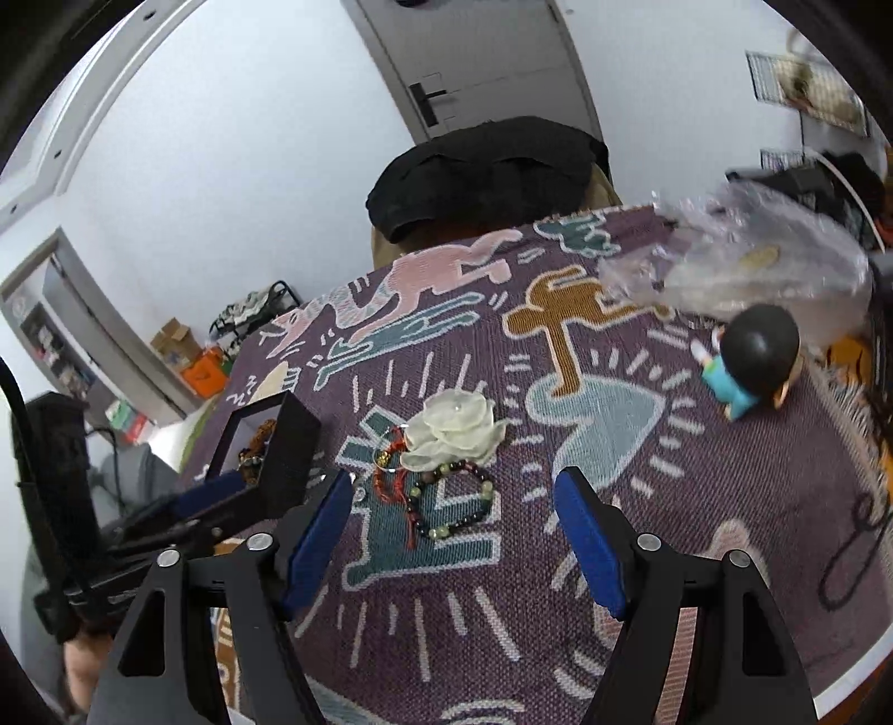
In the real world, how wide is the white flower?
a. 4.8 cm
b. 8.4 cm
b. 8.4 cm
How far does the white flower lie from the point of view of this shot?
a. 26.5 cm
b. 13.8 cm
a. 26.5 cm
